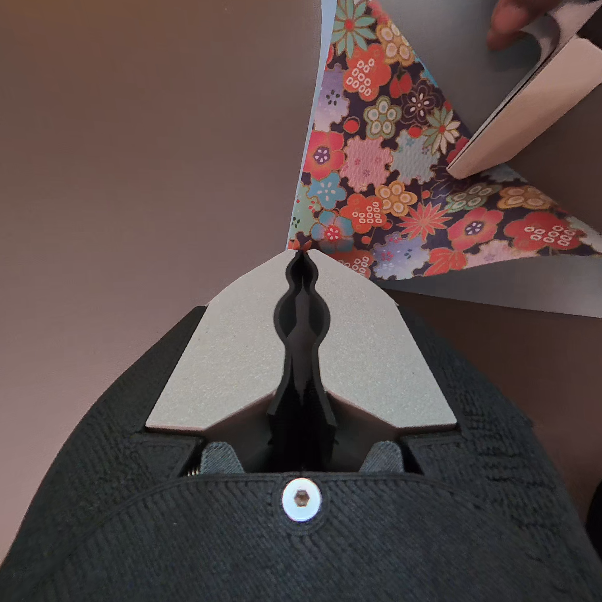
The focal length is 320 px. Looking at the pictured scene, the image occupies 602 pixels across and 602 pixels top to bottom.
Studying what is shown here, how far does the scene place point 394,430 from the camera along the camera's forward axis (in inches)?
2.55

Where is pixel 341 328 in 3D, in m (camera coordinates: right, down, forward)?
(0.011, 0.007, 0.088)

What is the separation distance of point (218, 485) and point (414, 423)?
3.8cm

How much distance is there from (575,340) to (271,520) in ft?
0.475

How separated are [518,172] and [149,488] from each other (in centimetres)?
17.4

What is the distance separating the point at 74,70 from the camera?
0.165 metres

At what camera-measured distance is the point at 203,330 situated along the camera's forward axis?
88 mm

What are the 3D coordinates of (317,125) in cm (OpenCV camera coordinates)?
(0.7, -7.6, 13.3)

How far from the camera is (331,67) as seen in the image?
0.128 metres

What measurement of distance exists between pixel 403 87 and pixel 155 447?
155mm

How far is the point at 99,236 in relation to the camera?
0.509ft

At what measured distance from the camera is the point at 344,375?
75 mm

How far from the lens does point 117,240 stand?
0.507 feet

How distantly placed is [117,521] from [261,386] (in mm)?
32

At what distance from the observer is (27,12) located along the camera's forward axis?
171 mm

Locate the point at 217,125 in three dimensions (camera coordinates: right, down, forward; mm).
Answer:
(-42, -89, 155)

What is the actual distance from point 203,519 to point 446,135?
16.0 cm

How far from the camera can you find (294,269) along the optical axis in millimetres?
115
